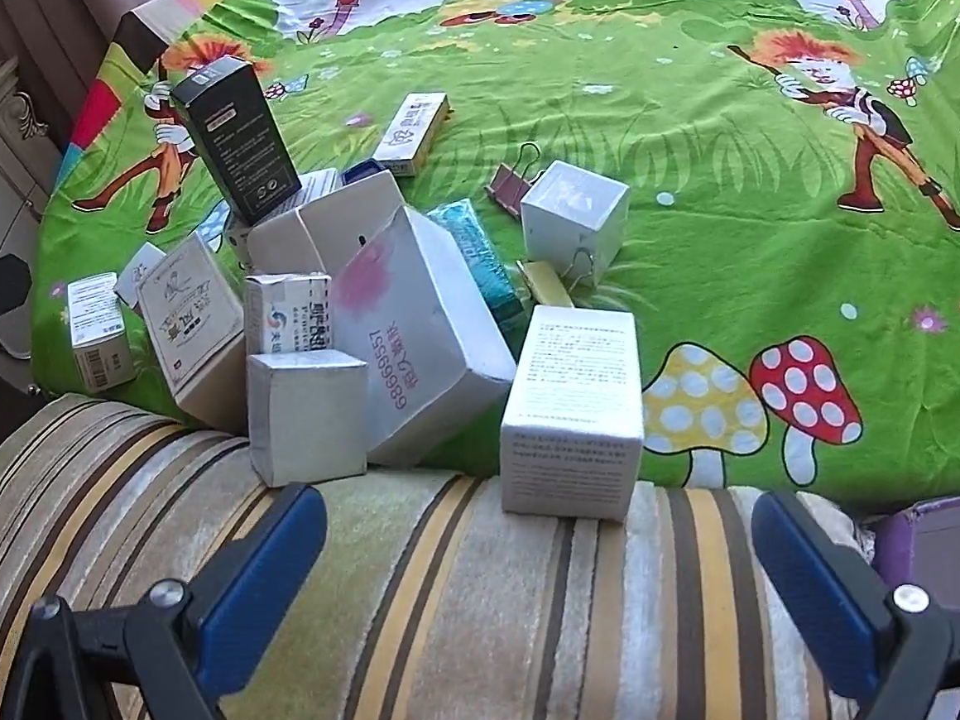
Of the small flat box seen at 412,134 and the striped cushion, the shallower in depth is the striped cushion.
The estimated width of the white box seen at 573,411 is 1.6 inches.
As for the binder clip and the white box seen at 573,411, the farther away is the binder clip.
